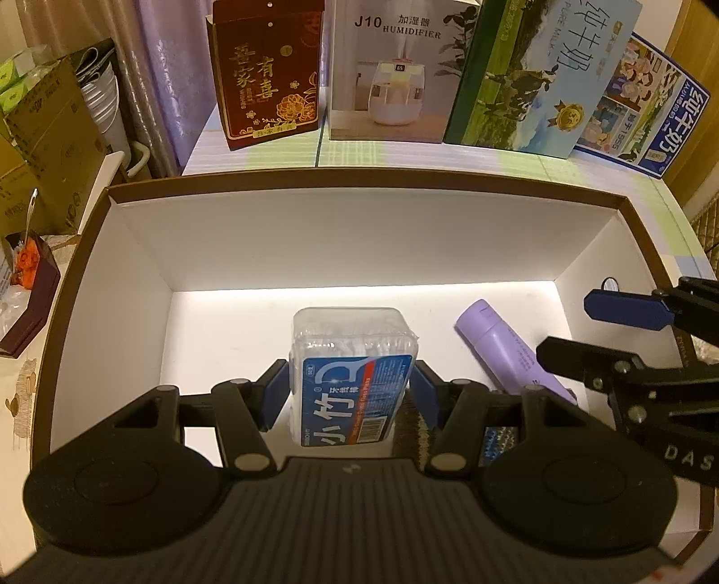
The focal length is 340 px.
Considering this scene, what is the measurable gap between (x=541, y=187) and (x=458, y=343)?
128 millimetres

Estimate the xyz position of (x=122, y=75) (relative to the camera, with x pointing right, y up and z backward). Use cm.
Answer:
(-86.4, 79.4, -85.1)

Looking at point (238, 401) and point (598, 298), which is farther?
point (598, 298)

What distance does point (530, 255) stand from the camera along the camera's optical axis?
23.2 cm

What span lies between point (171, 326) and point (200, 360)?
3.8 cm

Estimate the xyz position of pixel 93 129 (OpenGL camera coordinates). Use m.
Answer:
(-0.841, 0.511, -0.762)

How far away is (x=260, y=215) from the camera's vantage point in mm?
179

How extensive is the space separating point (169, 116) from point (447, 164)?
1.297 m

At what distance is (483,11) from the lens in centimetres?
21.6

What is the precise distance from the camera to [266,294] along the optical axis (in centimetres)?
25.1

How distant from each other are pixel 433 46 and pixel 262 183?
0.782 feet

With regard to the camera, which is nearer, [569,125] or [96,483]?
[96,483]

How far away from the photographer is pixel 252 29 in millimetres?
231

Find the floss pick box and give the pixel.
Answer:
[353, 378]

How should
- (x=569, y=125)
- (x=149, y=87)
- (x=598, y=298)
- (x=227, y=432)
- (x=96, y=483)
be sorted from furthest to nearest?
(x=149, y=87) > (x=569, y=125) > (x=598, y=298) > (x=227, y=432) > (x=96, y=483)

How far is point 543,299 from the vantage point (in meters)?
0.264

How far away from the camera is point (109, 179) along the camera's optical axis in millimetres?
809

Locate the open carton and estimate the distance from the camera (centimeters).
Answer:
[369,234], 20.1 centimeters

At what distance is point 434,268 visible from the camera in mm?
242
